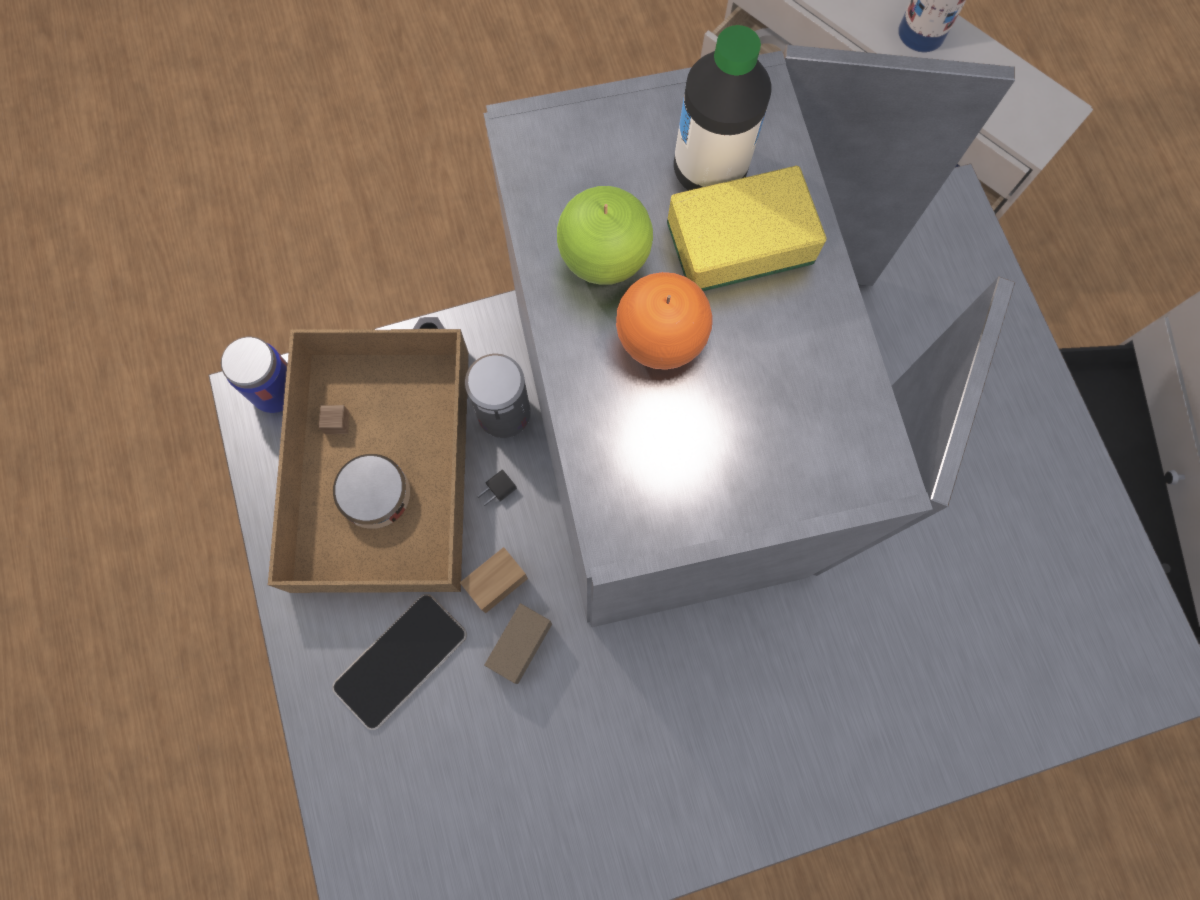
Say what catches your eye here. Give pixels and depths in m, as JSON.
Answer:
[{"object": "phone", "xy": [399, 661], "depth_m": 1.028}, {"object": "block", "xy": [494, 580], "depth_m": 1.018}]

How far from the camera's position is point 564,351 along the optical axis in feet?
2.312

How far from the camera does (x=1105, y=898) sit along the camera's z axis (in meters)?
1.772

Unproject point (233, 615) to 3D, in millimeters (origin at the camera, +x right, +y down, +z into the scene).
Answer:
(-769, 347, 1894)

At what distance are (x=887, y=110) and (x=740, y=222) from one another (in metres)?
0.253

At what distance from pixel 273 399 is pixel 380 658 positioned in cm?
33.0

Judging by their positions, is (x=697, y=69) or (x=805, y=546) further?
(x=805, y=546)

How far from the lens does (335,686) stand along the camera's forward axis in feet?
3.347

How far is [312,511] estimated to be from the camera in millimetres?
1078

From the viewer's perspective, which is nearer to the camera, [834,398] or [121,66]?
[834,398]

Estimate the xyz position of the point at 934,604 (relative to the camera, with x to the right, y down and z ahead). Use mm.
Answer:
(394, 182, 1062)

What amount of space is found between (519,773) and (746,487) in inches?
20.01

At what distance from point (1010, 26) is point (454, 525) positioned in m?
2.130

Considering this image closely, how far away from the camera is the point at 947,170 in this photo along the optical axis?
911 mm

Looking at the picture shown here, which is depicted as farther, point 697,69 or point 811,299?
point 811,299

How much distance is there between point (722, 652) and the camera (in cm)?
104.4

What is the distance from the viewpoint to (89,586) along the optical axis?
75.03 inches

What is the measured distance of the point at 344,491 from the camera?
3.443 feet
